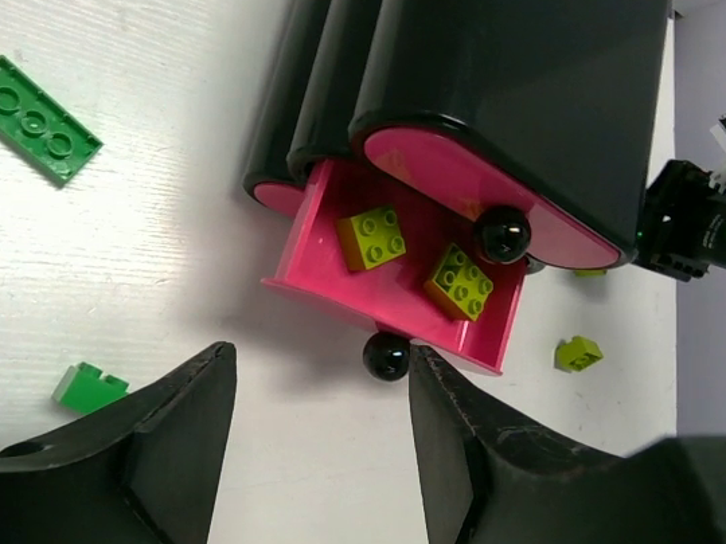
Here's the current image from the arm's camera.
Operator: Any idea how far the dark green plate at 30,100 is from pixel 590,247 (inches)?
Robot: 12.6 in
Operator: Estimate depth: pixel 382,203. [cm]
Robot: 32.3 cm
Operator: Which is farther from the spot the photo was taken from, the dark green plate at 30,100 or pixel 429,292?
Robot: pixel 429,292
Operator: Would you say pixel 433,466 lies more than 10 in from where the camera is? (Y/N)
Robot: N
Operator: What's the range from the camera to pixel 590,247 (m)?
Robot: 0.305 m
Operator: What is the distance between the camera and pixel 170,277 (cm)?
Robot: 32.6 cm
